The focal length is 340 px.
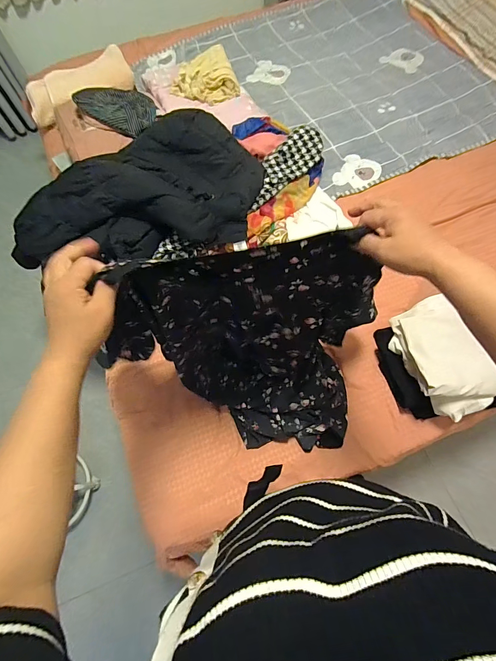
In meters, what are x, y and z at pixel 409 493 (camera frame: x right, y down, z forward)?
(0.599, 0.601, 1.242)

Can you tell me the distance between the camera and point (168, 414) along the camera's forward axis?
83.7 cm

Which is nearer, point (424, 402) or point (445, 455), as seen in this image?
point (424, 402)

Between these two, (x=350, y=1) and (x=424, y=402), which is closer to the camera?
(x=424, y=402)

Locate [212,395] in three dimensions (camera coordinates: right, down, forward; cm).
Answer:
(-8.4, 15.5, 80.4)

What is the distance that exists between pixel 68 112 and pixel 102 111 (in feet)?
0.483

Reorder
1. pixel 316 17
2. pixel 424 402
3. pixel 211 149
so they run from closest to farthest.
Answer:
1. pixel 424 402
2. pixel 211 149
3. pixel 316 17

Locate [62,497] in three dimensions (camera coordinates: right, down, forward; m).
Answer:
(-0.168, 0.152, 0.304)

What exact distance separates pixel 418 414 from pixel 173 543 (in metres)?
0.631

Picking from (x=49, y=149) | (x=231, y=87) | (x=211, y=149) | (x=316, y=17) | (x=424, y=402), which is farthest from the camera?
(x=316, y=17)

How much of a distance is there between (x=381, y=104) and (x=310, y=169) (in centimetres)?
56.3

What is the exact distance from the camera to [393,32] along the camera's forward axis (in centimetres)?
147.0

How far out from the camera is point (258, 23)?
1459mm

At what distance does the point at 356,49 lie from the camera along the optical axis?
56.20 inches

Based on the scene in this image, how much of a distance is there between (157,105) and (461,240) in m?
1.072

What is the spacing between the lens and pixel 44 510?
283mm

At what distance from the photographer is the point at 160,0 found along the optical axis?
1.882 m

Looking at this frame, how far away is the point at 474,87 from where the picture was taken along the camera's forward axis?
4.355ft

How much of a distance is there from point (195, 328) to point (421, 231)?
17.63 inches

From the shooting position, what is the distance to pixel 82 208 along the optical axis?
0.888 m

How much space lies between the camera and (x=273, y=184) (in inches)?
39.04

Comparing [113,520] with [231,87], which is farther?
[113,520]

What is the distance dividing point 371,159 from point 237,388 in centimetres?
91.0
